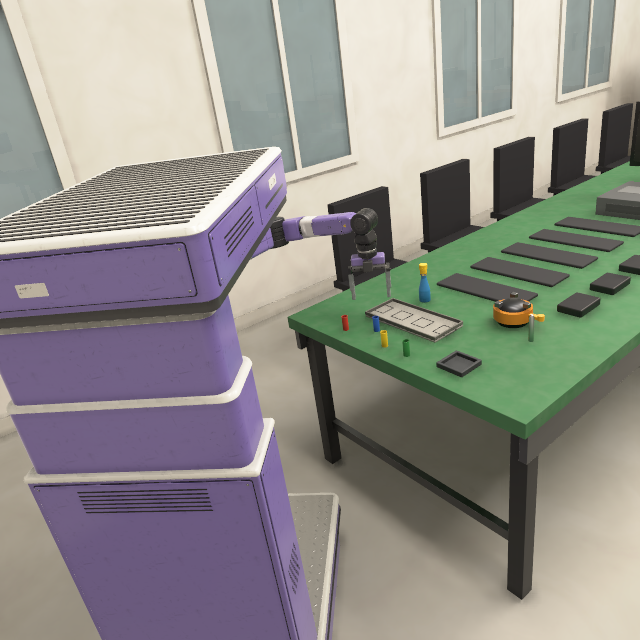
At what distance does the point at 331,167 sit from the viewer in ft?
12.896

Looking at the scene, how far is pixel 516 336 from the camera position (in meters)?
1.796

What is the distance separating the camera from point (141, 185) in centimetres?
122.1

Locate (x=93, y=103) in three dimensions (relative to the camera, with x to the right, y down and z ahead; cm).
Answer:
(-118.7, -113.5, 287.4)

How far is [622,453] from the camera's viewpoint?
7.492 feet

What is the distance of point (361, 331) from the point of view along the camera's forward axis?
197.3 cm

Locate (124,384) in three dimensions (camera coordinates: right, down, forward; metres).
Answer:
(-0.358, 0.118, 1.005)

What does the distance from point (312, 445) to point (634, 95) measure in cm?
630.2

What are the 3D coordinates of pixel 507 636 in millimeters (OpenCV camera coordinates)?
(569, 960, 1663)

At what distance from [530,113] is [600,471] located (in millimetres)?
4133

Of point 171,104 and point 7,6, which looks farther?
point 171,104

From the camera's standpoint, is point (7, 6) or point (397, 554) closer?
point (397, 554)

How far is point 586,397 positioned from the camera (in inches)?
63.26

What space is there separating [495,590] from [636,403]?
1.276 m

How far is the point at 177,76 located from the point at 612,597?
124.35 inches

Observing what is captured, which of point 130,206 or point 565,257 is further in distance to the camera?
point 565,257

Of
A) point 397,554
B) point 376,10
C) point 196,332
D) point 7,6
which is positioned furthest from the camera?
point 376,10

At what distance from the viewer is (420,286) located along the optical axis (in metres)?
2.099

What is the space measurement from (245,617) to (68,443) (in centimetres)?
56.6

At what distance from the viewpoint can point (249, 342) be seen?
364.6 centimetres

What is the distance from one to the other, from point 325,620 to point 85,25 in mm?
2884

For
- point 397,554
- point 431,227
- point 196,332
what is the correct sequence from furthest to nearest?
point 431,227 > point 397,554 > point 196,332

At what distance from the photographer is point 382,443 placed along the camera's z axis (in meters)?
2.544
